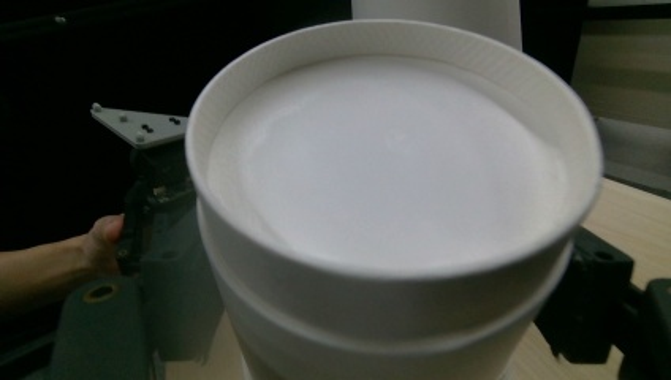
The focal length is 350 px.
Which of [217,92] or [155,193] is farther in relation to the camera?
[155,193]

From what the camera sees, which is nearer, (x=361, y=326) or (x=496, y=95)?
(x=361, y=326)

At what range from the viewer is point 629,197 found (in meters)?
0.435

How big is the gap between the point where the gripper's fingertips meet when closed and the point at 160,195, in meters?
0.210

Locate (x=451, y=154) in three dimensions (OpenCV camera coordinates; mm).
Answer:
(26, -8, 77)

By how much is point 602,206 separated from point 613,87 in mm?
1374

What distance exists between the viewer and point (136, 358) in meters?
0.048

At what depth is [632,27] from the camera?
4.295 ft

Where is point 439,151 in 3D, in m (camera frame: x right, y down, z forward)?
(0.023, -0.009, 0.078)

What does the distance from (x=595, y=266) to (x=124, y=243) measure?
25.5 centimetres

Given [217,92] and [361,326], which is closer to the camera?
[361,326]

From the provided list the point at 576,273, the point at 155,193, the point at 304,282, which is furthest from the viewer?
the point at 155,193

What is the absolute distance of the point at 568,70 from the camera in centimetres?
125.5

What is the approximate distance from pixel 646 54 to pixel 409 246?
70.12 inches

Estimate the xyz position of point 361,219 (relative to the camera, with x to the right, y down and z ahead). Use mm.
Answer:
(5, 6, 68)

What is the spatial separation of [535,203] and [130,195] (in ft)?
0.945

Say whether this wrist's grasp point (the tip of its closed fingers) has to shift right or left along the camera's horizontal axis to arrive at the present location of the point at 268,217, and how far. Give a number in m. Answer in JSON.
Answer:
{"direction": "left", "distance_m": 0.022}

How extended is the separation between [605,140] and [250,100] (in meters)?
2.304

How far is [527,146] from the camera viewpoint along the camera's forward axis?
0.248ft

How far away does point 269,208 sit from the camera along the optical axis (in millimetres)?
69

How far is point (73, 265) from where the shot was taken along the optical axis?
1.091 feet

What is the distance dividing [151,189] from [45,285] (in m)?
0.190

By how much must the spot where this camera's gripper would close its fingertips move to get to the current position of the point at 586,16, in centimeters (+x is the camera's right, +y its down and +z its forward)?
(80.2, -56.4, 98.8)

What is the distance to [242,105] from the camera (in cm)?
8.3

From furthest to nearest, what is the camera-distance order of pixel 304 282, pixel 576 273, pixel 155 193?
pixel 155 193, pixel 576 273, pixel 304 282

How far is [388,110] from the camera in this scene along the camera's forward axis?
0.279 feet

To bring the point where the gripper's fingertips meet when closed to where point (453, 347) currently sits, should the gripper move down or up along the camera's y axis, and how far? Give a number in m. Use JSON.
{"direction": "down", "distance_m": 0.019}
